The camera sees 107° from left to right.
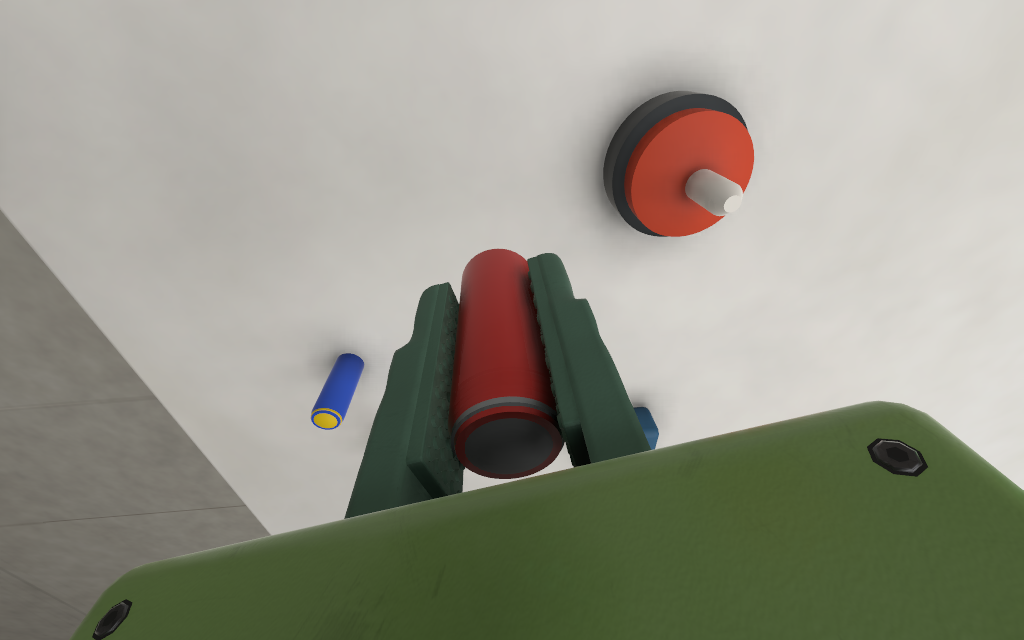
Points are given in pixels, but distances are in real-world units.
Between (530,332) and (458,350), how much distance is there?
0.065 ft

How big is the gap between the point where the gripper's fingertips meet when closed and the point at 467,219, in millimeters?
187

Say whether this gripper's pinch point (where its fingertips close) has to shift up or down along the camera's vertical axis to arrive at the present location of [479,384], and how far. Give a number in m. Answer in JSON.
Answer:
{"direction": "down", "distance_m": 0.031}

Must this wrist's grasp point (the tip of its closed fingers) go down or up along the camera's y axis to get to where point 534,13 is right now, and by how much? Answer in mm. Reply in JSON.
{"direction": "up", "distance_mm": 179}

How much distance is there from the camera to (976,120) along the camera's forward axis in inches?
11.65

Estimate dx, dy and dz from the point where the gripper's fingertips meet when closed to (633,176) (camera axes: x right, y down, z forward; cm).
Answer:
(8.9, -8.2, 11.5)

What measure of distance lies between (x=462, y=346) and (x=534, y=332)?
0.020 metres

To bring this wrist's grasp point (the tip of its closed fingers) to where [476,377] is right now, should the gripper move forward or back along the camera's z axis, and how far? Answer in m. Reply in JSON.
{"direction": "back", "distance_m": 0.059}

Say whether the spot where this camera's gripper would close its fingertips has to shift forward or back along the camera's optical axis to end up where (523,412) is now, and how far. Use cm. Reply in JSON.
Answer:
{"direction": "back", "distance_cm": 6.7}

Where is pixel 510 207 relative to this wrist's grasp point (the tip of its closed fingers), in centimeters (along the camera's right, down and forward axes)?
(0.5, -7.6, 16.8)

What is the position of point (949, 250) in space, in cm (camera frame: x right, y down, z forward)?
(41.7, -6.6, 36.2)

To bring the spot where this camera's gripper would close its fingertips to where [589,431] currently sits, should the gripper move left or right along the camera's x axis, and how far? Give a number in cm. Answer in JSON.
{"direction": "right", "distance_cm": 1.9}

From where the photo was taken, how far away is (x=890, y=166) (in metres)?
0.312

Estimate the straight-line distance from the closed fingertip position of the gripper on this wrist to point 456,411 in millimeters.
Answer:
72

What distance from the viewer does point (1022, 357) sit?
17.86 inches

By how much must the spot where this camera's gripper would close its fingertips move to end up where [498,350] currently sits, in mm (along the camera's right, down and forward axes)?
(3, 24, -54)

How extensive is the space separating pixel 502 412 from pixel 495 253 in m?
0.072

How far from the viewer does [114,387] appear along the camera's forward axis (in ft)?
4.828

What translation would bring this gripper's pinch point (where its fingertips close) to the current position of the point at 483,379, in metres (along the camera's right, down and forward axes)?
(0.000, 0.030, -0.061)

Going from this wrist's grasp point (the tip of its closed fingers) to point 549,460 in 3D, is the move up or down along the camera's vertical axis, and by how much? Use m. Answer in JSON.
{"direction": "down", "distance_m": 0.049}
